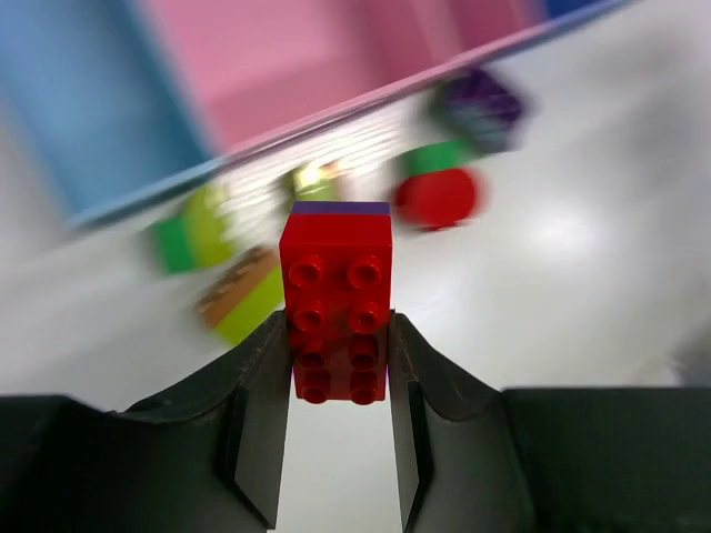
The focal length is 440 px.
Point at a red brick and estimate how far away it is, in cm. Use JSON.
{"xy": [336, 300], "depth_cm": 13.0}
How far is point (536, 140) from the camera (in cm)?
38.4
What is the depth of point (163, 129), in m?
0.26
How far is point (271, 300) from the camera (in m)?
0.27
